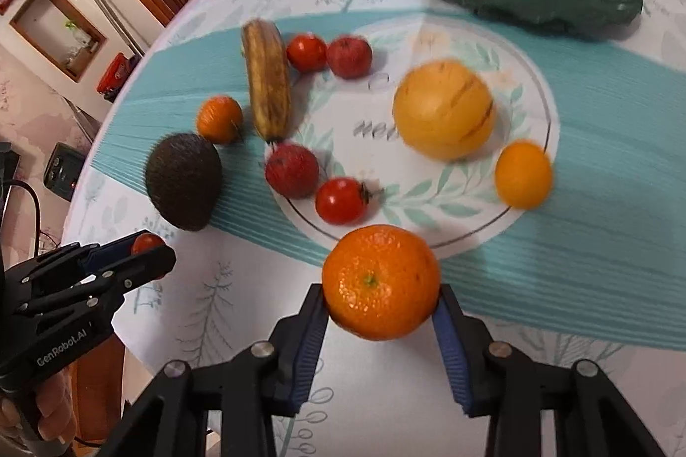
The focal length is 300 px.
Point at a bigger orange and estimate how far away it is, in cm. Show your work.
Pixel: (379, 277)
Opposite edges: (323, 289), (439, 274)
Size in pixels = √((439 − 323)² + (289 − 274)²) = 117 px
Real size ≈ 4.2 cm
Depth = focal length × real size / size in pixels = 300 × 4.2 / 117 = 10.8 cm
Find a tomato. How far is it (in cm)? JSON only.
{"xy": [305, 51], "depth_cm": 20.3}
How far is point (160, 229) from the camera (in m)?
0.216
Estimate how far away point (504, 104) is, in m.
0.175
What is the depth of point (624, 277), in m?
0.124
